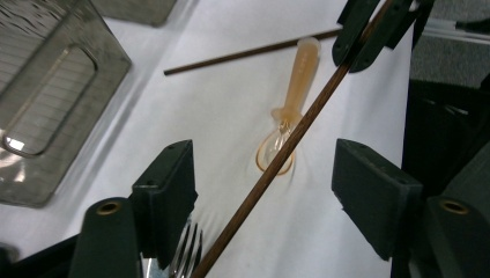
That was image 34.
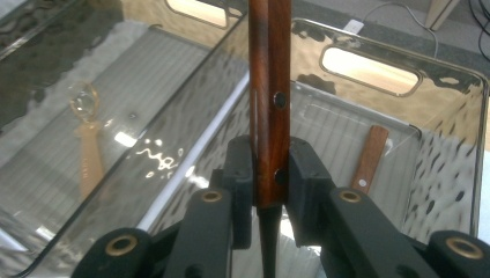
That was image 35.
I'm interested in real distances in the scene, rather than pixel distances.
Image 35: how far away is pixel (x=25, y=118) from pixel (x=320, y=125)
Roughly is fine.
~285 mm
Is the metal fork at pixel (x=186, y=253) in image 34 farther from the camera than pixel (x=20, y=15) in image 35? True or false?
False
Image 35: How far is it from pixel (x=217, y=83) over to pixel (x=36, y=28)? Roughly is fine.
~170 mm
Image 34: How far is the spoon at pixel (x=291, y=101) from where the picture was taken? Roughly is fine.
~205 mm
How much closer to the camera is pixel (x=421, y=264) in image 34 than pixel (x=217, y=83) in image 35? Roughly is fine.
166 mm
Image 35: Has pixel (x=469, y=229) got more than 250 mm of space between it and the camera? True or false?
False
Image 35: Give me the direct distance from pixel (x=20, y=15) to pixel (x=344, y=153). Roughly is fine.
~324 mm
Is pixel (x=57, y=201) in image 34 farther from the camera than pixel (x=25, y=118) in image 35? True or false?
False
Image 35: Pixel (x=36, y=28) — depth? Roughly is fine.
~225 mm
